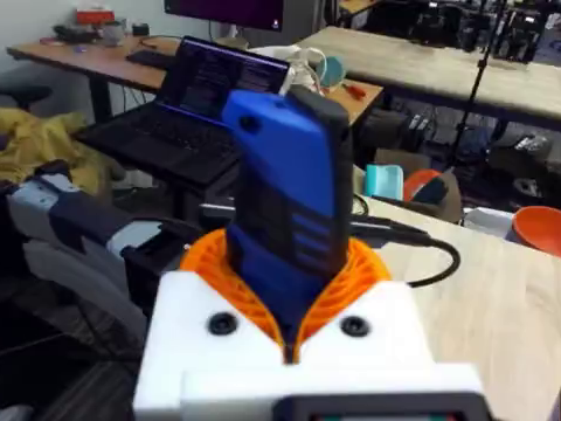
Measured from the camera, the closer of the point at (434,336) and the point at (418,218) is the point at (434,336).
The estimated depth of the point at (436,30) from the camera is 94.3 inches.
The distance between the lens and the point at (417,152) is 99.4 inches.
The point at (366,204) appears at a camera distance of 32.5 inches.
